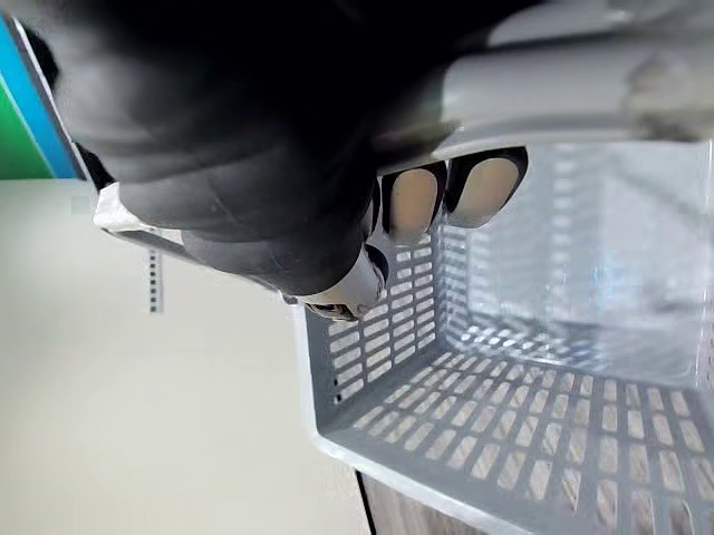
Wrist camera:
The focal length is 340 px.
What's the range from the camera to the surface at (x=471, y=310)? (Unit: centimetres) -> 36 cm
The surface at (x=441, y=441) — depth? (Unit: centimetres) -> 25 cm
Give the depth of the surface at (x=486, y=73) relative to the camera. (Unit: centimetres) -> 6 cm
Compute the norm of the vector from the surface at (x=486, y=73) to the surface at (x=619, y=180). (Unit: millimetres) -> 282 mm
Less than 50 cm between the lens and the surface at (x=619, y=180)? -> yes
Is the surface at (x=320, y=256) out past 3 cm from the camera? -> yes
